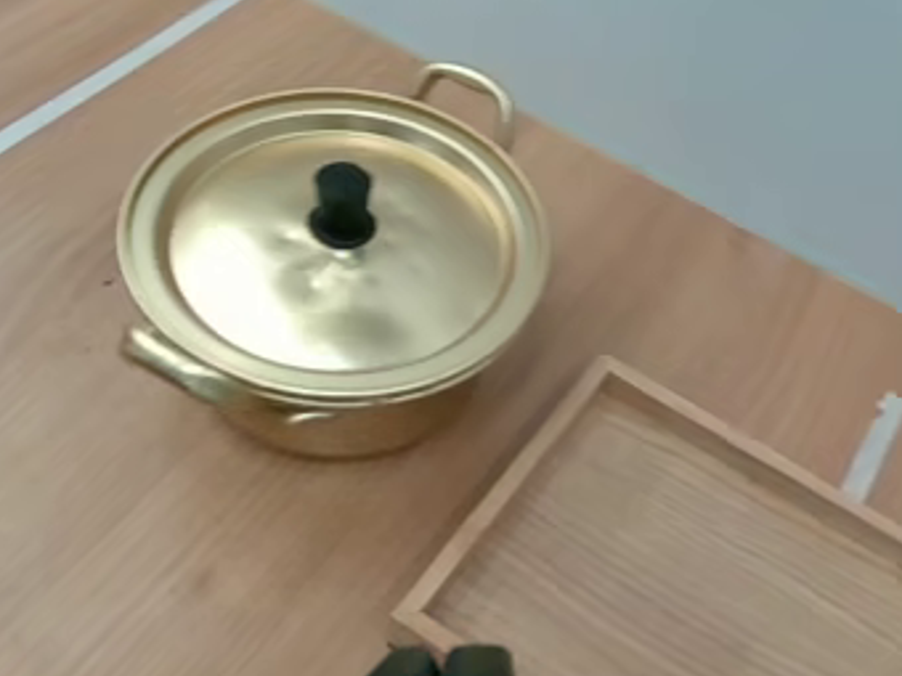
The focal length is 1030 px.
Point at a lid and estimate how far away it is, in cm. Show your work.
Location: (335, 245)
Opposite edges: (120, 247), (547, 247)
Size in pixels = 547 − 120 = 427 px
Actual size ≈ 16.9 cm
Depth = focal length × actual size ÷ size in pixels = 1030 × 16.9 ÷ 427 = 40.8 cm
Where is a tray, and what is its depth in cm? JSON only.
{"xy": [730, 637], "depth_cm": 41.1}
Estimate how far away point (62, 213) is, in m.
0.491
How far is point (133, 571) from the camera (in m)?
0.394
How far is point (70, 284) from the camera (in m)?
0.467
